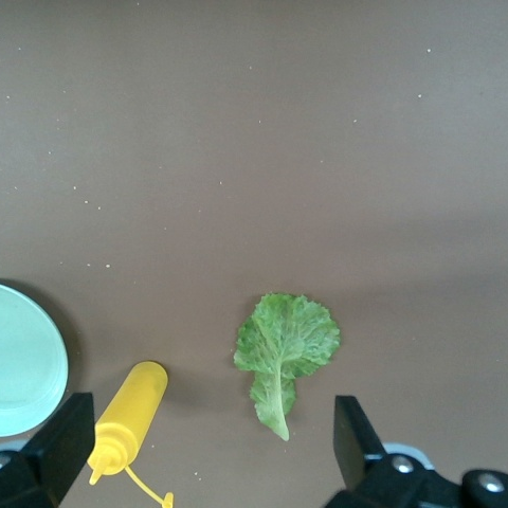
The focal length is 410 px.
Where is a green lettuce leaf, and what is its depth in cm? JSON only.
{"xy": [288, 338], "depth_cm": 47.1}
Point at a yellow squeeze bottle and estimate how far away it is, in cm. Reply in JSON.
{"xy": [121, 429], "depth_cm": 36.4}
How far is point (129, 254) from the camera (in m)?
0.47
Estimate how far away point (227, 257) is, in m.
0.47
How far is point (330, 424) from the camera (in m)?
0.51
